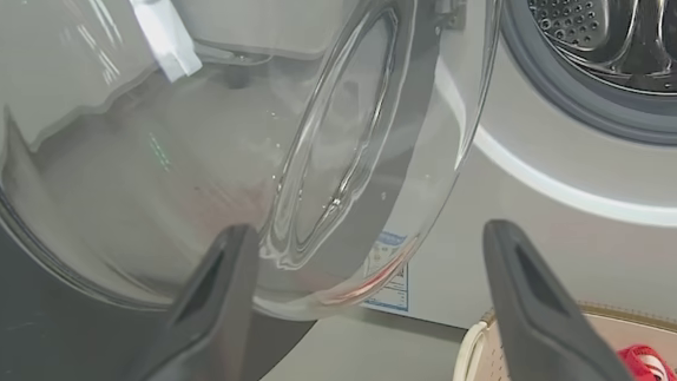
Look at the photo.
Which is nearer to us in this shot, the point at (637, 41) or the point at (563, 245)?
the point at (563, 245)
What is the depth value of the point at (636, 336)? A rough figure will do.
20 in
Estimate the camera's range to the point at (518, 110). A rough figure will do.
20 in
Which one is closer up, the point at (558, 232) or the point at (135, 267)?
the point at (135, 267)
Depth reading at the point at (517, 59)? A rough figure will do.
19 in
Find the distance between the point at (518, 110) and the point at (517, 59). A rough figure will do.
2 in
